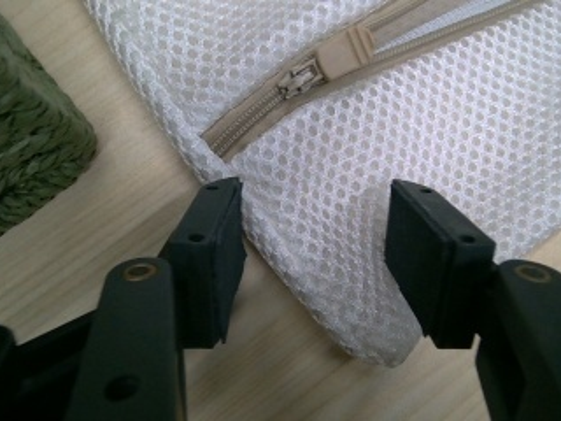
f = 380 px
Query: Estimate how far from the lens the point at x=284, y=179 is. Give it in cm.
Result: 10.1 centimetres.
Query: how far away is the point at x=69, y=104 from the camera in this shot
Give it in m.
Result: About 0.097 metres.
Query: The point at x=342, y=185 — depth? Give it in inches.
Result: Its depth is about 4.0 inches.
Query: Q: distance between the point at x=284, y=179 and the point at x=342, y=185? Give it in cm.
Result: They're about 1.6 centimetres apart.
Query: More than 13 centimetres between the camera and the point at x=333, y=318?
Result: No.
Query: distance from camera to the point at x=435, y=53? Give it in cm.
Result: 11.0 centimetres from the camera.
